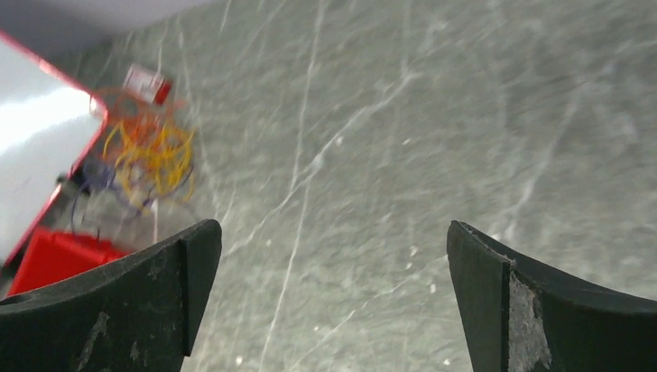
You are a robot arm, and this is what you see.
[INFO] more remote of the spot at pixel (241, 95) and the spot at pixel (401, 209): the spot at pixel (241, 95)
[INFO] Distance (the spot at pixel (234, 310), the spot at pixel (16, 237)): 34.4 centimetres
[INFO] camera-to-spot at pixel (234, 310) distance: 45.2 centimetres
[INFO] farther-by the spot at pixel (447, 332) vs the spot at pixel (194, 305): 24.1 centimetres
[INFO] the spot at pixel (574, 34) depth value: 37.9 centimetres
[INFO] estimated depth of the spot at pixel (16, 237): 55.5 centimetres
